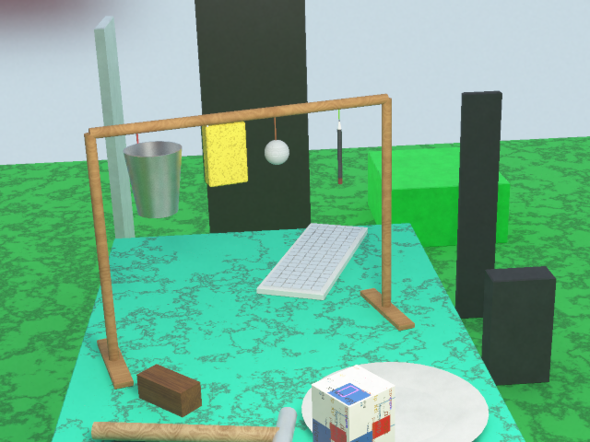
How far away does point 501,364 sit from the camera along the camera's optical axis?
3122mm

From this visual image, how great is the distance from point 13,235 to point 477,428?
373.3 cm

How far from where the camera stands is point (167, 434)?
4.275ft

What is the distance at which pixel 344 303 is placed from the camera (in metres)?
1.725

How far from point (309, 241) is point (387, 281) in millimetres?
348

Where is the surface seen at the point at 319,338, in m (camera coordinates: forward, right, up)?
(1.598, 0.041, -0.198)

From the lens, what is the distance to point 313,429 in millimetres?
1088

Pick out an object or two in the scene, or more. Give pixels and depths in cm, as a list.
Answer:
- sponge (224, 154): 148.2 cm
- keyboard (313, 261): 186.9 cm

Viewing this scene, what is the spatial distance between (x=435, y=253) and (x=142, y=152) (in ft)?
9.721

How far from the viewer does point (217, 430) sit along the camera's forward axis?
1298 mm

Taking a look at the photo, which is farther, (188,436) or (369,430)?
(188,436)

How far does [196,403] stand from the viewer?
1.395m

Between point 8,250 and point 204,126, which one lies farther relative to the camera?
point 8,250

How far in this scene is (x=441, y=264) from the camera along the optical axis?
4.134 m

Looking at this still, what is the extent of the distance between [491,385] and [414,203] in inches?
112.02

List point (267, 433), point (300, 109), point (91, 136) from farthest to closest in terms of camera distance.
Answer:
point (300, 109), point (91, 136), point (267, 433)

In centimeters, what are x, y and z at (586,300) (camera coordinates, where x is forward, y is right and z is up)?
(374.8, 115.6, -31.6)

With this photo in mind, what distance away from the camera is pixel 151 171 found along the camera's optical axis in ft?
4.486
